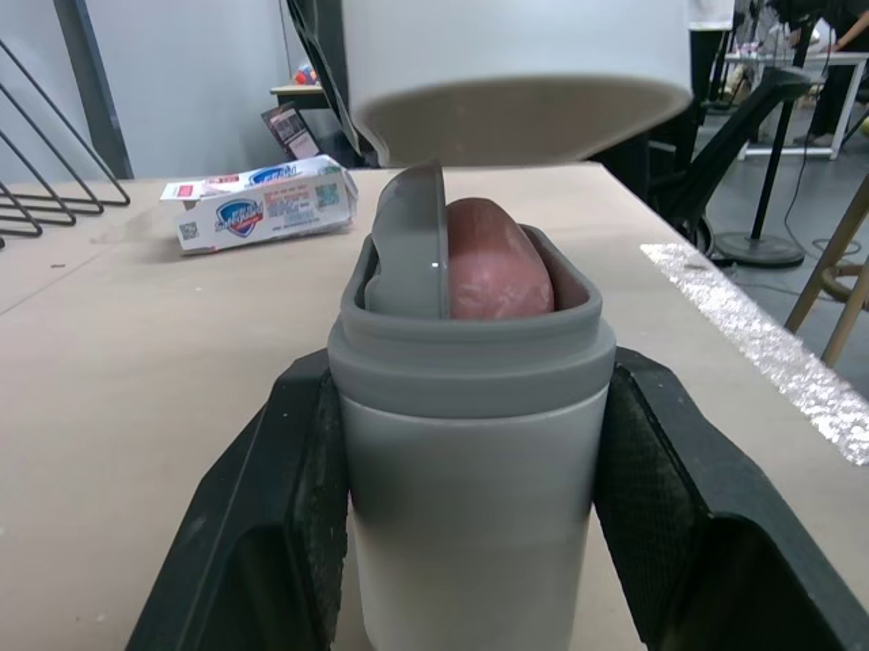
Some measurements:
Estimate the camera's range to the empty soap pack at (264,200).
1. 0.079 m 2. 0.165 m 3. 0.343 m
3. 0.343 m
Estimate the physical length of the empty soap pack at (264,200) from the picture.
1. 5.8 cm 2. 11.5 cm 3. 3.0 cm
2. 11.5 cm
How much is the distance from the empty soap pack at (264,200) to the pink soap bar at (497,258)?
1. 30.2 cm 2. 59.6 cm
1. 30.2 cm
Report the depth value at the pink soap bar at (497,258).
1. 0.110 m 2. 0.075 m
2. 0.075 m
